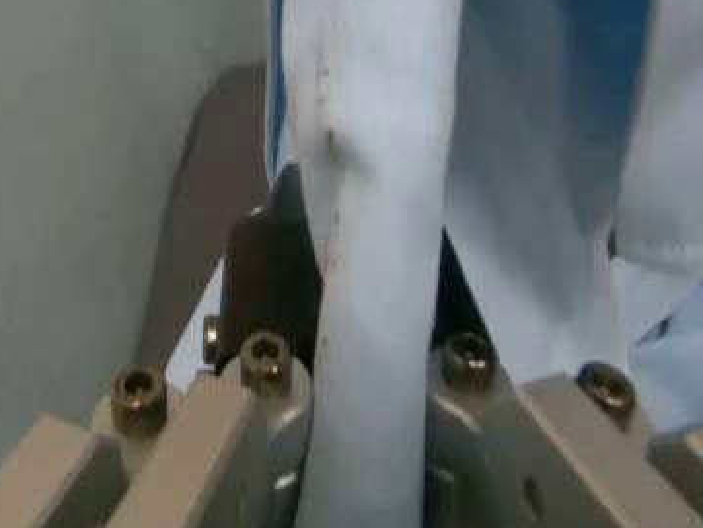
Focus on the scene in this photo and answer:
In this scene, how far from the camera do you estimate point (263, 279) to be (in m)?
0.12

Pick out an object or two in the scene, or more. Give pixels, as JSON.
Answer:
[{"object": "blue cloth", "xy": [394, 287]}]

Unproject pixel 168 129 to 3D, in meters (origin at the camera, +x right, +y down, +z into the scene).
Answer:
(-0.207, -0.114, 0.690)

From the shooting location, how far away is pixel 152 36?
66.5 centimetres

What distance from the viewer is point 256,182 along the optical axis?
66.1 centimetres

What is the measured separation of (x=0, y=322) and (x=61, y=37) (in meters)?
0.20

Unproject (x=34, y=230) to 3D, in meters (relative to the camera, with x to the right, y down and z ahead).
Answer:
(-0.261, -0.020, 0.488)

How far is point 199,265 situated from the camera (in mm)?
636

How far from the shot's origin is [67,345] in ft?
1.72

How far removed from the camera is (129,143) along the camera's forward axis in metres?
0.62

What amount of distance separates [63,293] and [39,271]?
3.2 cm

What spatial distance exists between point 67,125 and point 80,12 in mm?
90

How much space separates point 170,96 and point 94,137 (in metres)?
0.14

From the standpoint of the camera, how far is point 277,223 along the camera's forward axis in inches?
5.07

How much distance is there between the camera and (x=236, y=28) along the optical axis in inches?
28.31
